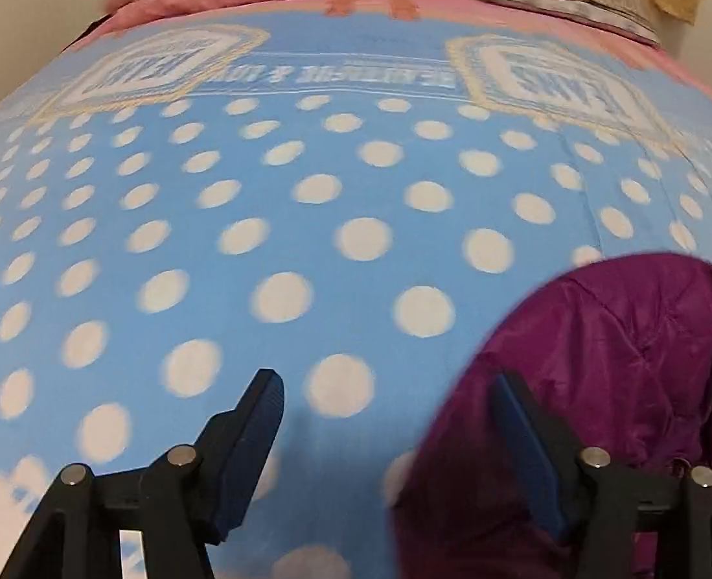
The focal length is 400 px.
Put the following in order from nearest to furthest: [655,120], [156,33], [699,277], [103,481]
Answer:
[103,481] → [699,277] → [655,120] → [156,33]

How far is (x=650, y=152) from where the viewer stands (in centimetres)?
31.8

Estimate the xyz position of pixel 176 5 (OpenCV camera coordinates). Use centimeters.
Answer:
(-39.2, -58.4, 61.7)

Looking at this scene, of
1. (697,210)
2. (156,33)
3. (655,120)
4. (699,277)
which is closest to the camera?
(699,277)

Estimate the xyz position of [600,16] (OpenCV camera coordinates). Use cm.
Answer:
(57.9, -65.9, 65.9)

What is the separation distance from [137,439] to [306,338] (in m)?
0.10

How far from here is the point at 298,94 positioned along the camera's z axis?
353 mm

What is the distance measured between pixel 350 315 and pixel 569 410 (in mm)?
115

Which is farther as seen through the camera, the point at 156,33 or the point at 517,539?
the point at 156,33

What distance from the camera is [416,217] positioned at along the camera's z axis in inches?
9.61

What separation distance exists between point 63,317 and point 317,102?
0.920 feet

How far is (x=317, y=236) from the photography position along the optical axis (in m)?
0.23

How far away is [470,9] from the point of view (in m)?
0.64

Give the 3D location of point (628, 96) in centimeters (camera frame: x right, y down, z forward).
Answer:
(37.1, -26.4, 40.8)

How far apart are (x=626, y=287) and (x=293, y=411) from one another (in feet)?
0.50

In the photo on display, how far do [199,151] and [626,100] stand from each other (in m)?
0.52

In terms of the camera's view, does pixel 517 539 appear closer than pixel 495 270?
Yes

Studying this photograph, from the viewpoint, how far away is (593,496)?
2.35 inches

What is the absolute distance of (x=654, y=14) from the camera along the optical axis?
0.79 m

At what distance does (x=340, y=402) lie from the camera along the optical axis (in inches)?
6.82

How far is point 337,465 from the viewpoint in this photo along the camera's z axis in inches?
6.13

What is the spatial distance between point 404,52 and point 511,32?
26.9 centimetres

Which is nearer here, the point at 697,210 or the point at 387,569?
the point at 387,569
